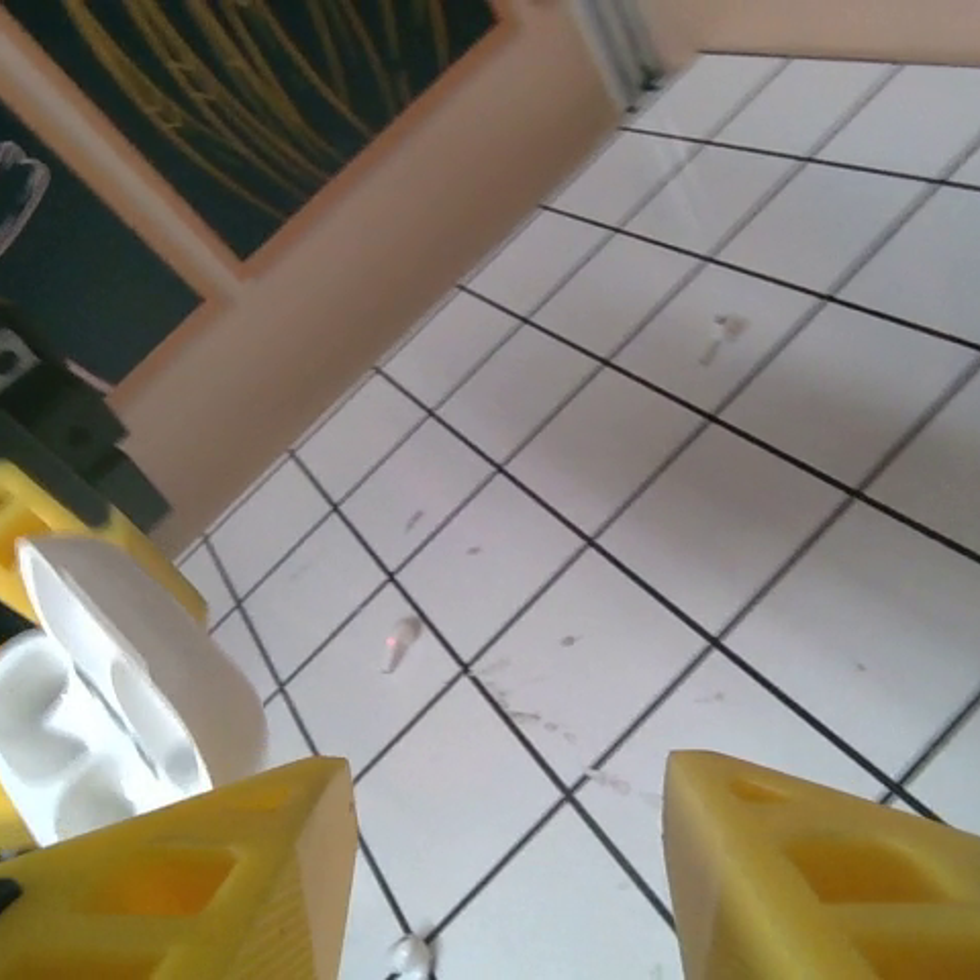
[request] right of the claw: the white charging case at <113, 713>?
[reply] No
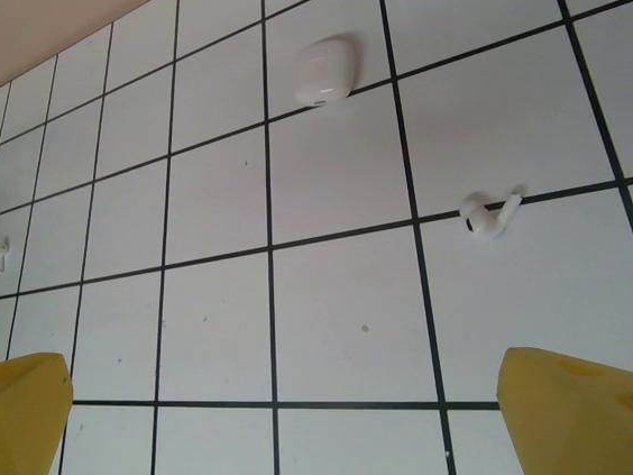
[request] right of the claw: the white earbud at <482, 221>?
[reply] Yes
